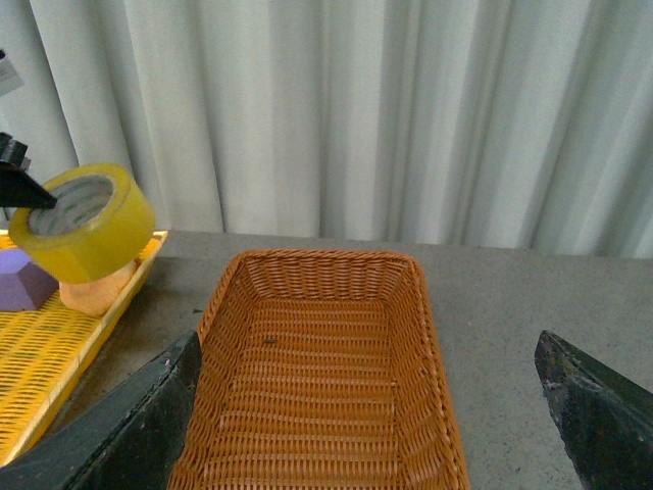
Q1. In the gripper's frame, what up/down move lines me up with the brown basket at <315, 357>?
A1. 0.258 m down.

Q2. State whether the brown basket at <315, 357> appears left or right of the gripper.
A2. Left.

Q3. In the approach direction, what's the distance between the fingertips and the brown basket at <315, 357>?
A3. 0.253 m.

